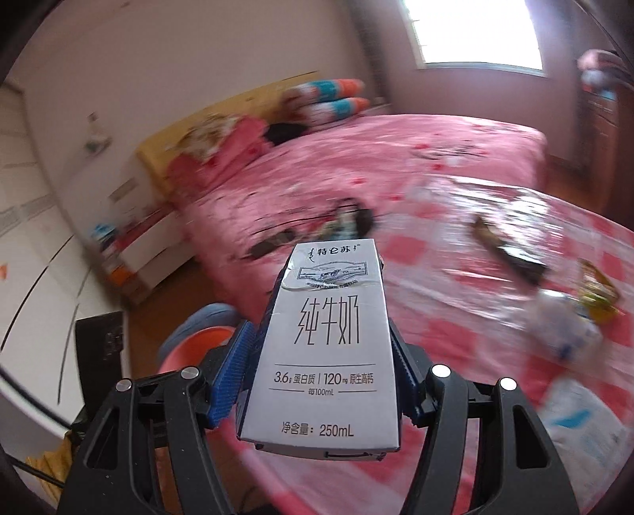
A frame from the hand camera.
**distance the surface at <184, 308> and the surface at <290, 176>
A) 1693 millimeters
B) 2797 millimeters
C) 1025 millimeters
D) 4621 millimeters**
C

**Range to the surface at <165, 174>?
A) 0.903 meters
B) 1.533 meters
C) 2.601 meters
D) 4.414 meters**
B

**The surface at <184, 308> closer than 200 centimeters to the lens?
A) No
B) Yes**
B

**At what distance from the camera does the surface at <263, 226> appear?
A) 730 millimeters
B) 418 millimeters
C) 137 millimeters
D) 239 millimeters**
A

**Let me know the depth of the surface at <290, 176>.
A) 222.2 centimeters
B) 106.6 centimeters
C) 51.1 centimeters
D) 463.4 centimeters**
B

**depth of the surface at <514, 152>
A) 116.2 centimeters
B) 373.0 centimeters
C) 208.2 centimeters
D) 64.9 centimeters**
D

